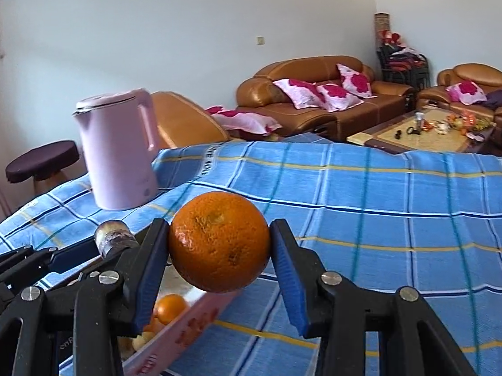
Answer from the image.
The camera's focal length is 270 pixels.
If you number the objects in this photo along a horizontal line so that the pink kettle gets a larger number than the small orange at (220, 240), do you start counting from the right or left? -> right
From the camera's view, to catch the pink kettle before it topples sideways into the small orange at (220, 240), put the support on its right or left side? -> right
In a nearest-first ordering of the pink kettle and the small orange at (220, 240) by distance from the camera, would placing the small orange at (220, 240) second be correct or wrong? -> wrong
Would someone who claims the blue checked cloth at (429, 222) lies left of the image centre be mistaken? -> yes
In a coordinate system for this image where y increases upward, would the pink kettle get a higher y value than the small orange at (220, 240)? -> yes
